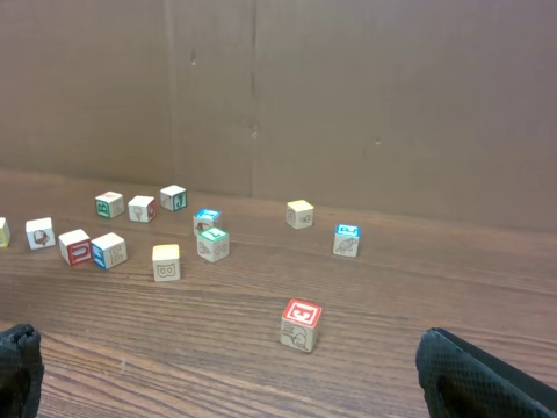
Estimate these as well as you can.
Relative to my gripper, is the pale wooden cube located at 302,314 on the left or the right?
right
